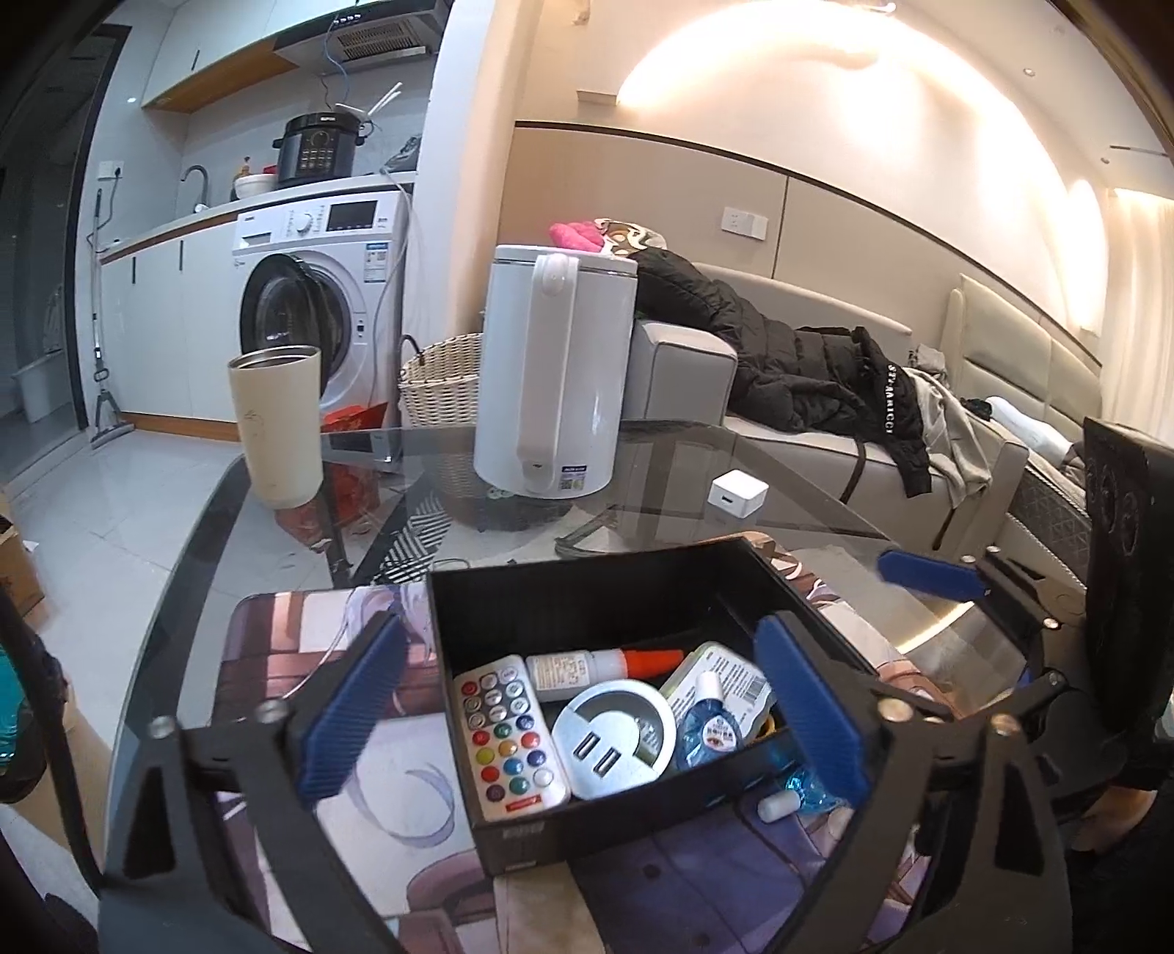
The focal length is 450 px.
From the camera's view, a person staring at the beige tumbler hears 'look at the white kettle'. Which way do they turn, left or right?
right
Suppose a robot labels objects in order along a horizontal pass, and the beige tumbler gets an earlier label than the white kettle. Did it start at the left or right?
left
